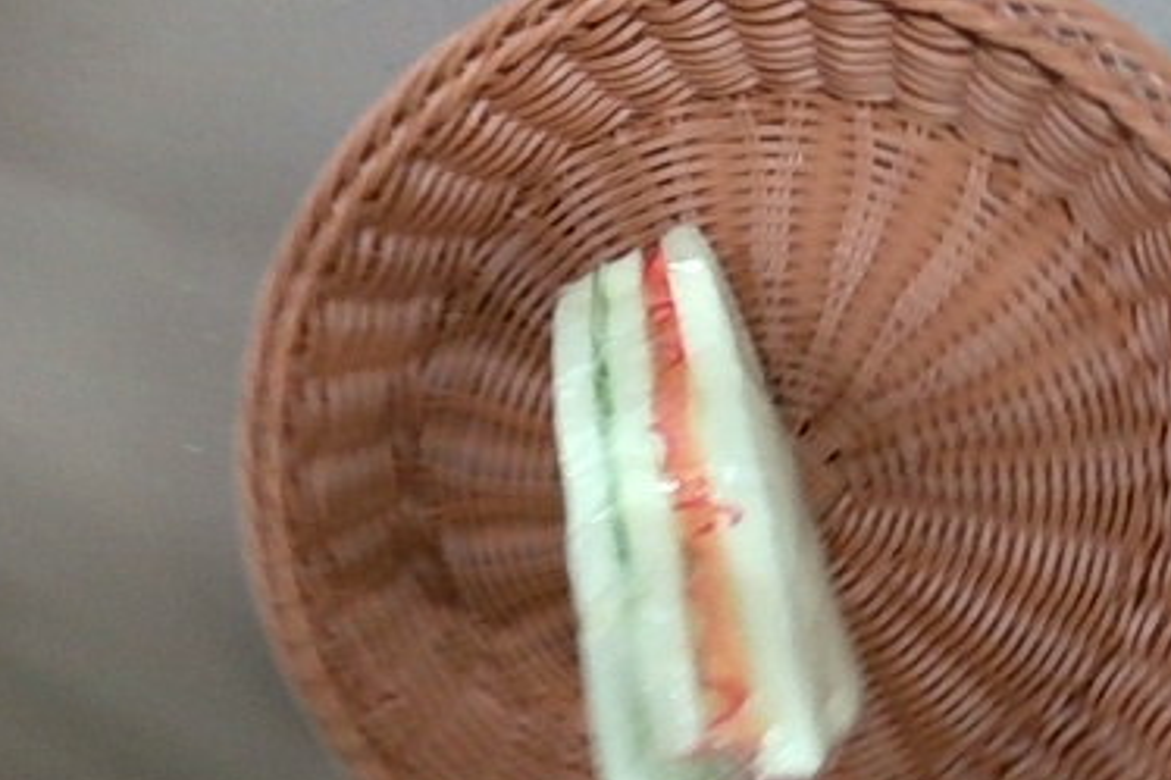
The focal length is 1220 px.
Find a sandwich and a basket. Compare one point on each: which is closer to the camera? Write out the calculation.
Sandwich: at (687, 549), depth ≈ 27.7 cm
Basket: at (1075, 458), depth ≈ 34.0 cm
Compare the depths: 27.7 < 34.0
Closer to the camera: sandwich
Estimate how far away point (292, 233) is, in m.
0.316
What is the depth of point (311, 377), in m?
0.336
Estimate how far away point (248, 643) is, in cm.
41.1
